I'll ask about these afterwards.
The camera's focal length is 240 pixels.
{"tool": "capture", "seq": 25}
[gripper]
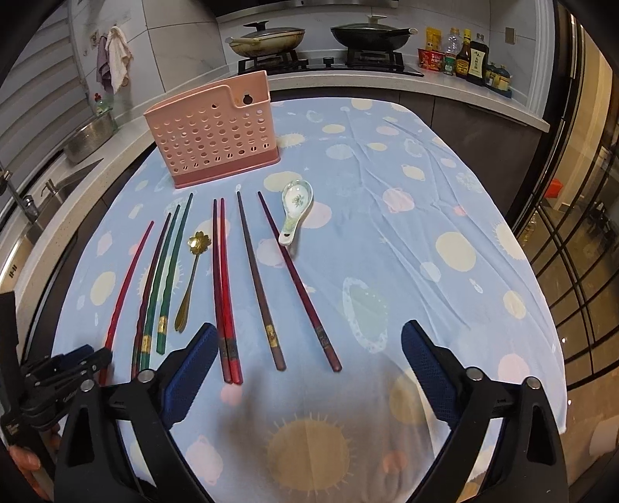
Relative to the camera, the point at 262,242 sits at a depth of 25.8 centimeters.
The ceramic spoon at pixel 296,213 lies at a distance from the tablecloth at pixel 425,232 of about 15.1 centimeters.
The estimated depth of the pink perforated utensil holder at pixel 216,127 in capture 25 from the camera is 28.2 centimeters.
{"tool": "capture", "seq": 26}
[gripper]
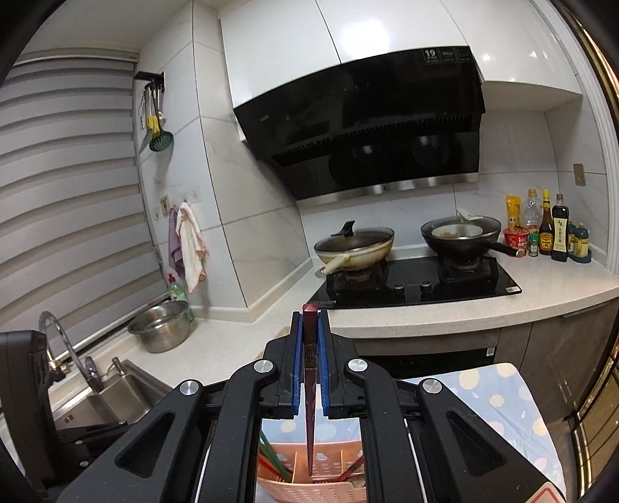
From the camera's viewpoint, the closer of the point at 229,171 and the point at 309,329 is the point at 309,329.
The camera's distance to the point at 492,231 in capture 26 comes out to 63.5 centimeters.
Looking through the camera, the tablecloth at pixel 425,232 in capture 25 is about 24.9 centimeters away.
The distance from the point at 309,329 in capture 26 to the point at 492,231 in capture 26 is 81.4 centimeters.
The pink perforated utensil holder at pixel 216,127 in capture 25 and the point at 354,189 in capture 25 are 21.2 centimeters apart.
